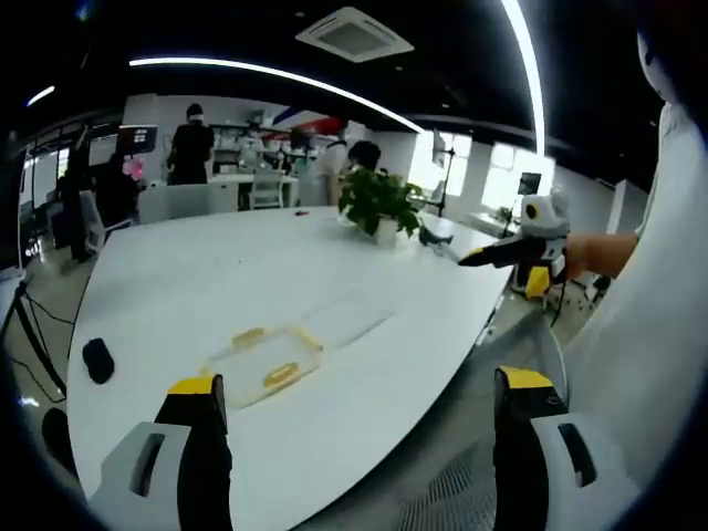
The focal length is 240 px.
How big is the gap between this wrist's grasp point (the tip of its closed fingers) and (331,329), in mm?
329

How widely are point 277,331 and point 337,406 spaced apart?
18.5 centimetres

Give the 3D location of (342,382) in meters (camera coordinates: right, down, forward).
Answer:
(-0.027, 0.176, 0.328)

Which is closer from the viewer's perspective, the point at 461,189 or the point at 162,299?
the point at 162,299

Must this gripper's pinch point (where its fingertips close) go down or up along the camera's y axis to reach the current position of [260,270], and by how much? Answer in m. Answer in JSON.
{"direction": "up", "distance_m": 0.040}

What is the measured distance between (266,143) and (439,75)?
3.947 m

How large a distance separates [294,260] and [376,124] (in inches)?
266.91

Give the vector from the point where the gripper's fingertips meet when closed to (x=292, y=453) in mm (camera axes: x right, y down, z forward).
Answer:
(-77, 170, 80)

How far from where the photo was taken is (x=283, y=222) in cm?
104.3

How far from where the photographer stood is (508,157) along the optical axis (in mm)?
4438

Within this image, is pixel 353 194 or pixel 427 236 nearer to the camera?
pixel 353 194

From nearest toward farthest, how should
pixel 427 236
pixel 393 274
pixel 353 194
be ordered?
pixel 393 274
pixel 353 194
pixel 427 236

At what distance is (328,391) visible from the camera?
0.308m

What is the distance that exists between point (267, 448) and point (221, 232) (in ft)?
2.689

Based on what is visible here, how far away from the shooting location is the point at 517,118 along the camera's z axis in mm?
3198

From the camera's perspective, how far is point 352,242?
93.9cm

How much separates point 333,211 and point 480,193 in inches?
195.63

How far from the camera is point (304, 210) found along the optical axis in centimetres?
134.6

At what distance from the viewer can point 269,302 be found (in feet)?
1.564

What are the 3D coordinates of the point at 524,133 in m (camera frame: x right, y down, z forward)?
(3.497, -2.826, 3.457)

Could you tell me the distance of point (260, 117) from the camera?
13.948 feet

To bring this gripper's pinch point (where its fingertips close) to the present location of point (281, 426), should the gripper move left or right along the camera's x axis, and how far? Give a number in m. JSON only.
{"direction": "left", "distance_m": 0.097}

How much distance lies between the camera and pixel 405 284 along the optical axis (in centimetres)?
67.6

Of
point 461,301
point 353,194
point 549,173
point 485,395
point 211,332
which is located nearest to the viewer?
point 485,395

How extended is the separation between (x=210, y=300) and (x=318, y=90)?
5.517m

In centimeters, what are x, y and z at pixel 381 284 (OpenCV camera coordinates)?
(5.8, 5.1, 64.9)

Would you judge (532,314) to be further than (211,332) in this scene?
No
